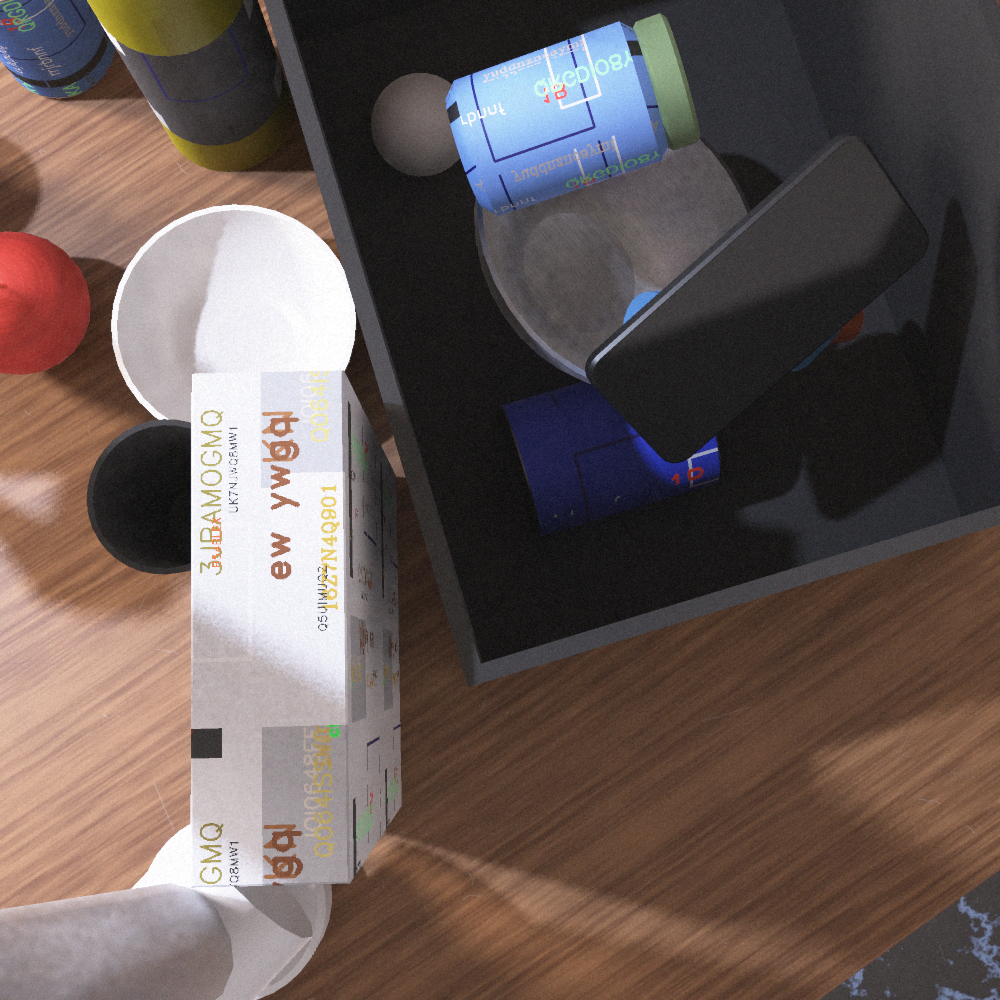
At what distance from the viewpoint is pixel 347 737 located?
479 mm

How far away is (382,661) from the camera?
63.8cm

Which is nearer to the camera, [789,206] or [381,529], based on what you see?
[789,206]

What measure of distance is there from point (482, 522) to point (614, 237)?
175 millimetres

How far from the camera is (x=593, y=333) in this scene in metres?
0.718

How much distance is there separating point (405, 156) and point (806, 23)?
246mm

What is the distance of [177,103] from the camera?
696mm

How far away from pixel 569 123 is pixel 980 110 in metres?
0.186

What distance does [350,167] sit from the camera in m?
0.787

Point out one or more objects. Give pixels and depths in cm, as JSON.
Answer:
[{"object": "phone", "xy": [760, 300], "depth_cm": 60.5}, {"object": "box", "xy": [290, 631], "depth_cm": 48.3}]

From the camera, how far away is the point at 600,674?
754 millimetres

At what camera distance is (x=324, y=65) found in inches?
31.29

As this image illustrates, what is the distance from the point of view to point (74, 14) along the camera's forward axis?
0.727 meters

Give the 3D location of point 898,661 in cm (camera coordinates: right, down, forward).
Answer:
(22.5, 9.1, 75.5)

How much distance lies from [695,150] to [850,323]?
0.128 meters

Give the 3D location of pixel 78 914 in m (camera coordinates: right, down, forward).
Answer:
(-0.143, 0.141, 0.455)

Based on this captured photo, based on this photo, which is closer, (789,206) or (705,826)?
(789,206)

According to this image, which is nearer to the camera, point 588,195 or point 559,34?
point 588,195
